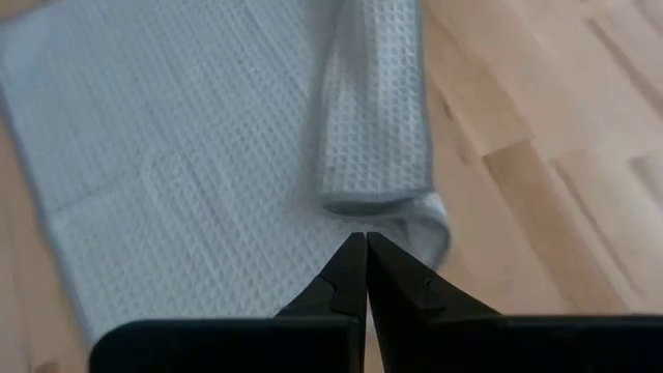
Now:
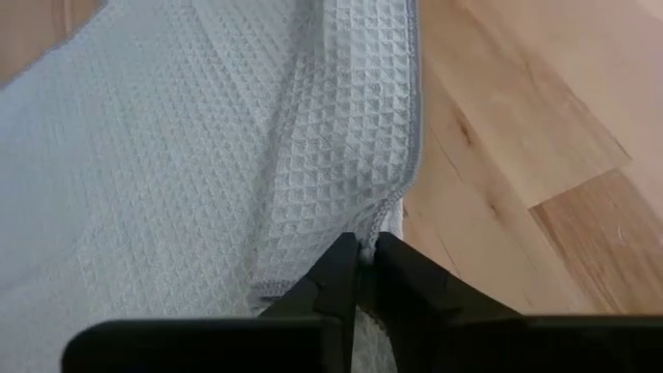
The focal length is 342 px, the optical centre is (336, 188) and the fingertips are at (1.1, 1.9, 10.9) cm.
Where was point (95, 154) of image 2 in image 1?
[145, 97]
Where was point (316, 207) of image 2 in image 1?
[358, 148]
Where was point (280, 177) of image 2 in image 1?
[331, 126]
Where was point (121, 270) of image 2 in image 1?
[188, 191]
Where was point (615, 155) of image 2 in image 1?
[528, 132]
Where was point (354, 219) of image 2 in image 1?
[387, 156]
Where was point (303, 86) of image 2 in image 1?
[341, 67]
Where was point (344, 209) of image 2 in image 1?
[379, 150]
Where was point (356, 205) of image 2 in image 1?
[388, 147]
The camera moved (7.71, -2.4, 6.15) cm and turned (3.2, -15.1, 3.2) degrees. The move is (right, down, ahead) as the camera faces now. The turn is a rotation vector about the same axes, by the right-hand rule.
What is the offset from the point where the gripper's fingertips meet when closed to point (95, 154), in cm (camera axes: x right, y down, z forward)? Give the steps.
Match in image 1: (145, 97)
Lens distortion: small
Without the rotation = (145, 97) rotated by (-3.2, 15.1, -3.2) degrees = (248, 133)
Shift in x = 248 - 95 = 153 px
Pixels from centre = 248 - 336 = -88 px
Depth = (focal length · move right - pixels from centre · move ahead) / shift = (342 · 7.71 - (-88) · 6.15) / 153 = (2636.82 - (-541.2)) / 153 = 3178.02 / 153 = 20.8 cm
Right of the camera ≈ -14.9 cm
Down from the camera ≈ -2.1 cm
From the fingertips = (right, down, depth) - fingertips = (-14.9, -2.1, 20.8) - (1.1, 1.9, 10.9) = (-16.0, -4.0, 9.9) cm
Would the fingertips close on that exact spot? no
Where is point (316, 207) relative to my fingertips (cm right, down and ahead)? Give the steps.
Match in image 1: (358, 148)
Lens distortion: small
Without the rotation = (358, 148) rotated by (-3.2, 15.1, -3.2) degrees = (450, 162)
Shift in x = 450 - 316 = 134 px
Pixels from centre = 450 - 336 = 114 px
Depth = (focal length · move right - pixels from centre · move ahead) / shift = (342 · 7.71 - 114 · 6.15) / 134 = (2636.82 - 701.1) / 134 = 1935.72 / 134 = 14.4 cm
Right of the camera = (x - centre x) · depth / focal length = (316 - 336) · 14.4 / 342 = -0.8 cm
Down from the camera = (y - centre y) · depth / focal length = (207 - 188) · 14.4 / 342 = 0.8 cm
From the fingertips = (right, down, depth) - fingertips = (-0.8, 0.8, 14.4) - (1.1, 1.9, 10.9) = (-1.9, -1.1, 3.5) cm
Would the fingertips close on that exact spot? no
